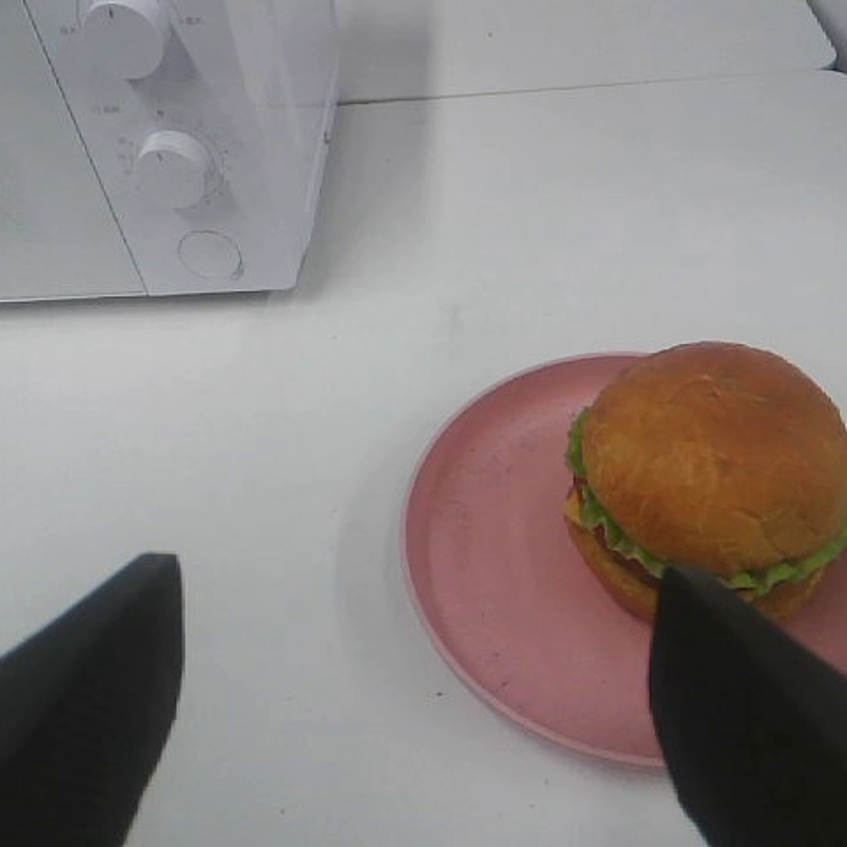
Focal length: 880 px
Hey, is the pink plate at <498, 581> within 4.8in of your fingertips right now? no
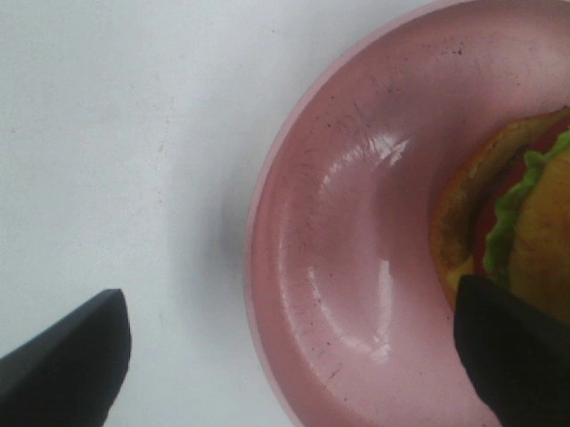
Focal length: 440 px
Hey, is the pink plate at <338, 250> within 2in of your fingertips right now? no
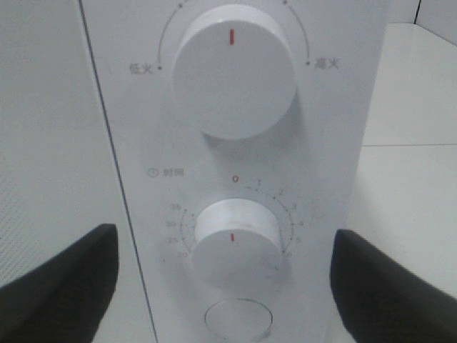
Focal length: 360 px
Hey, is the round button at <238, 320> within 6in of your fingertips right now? yes
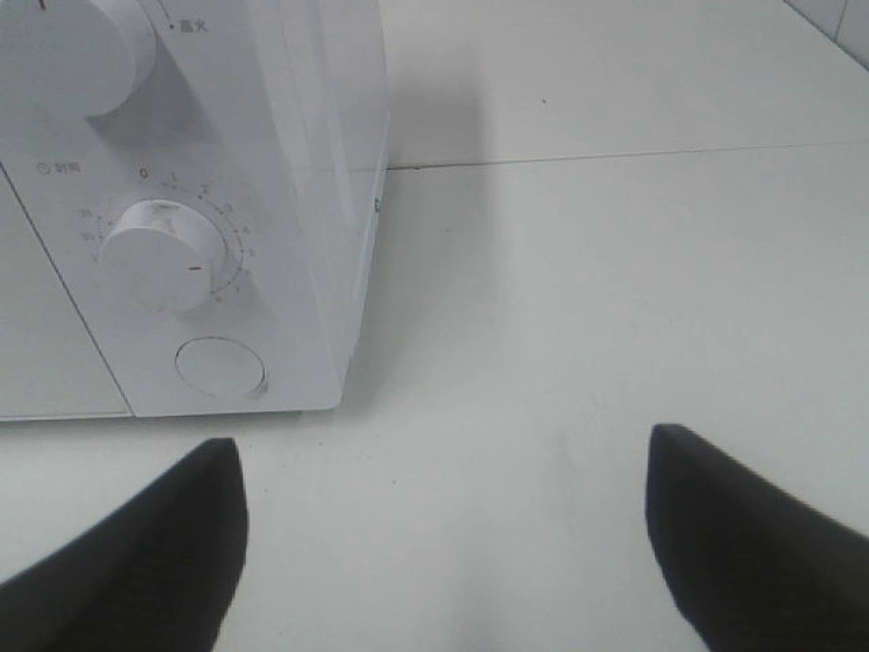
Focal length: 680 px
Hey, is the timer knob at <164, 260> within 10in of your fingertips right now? yes
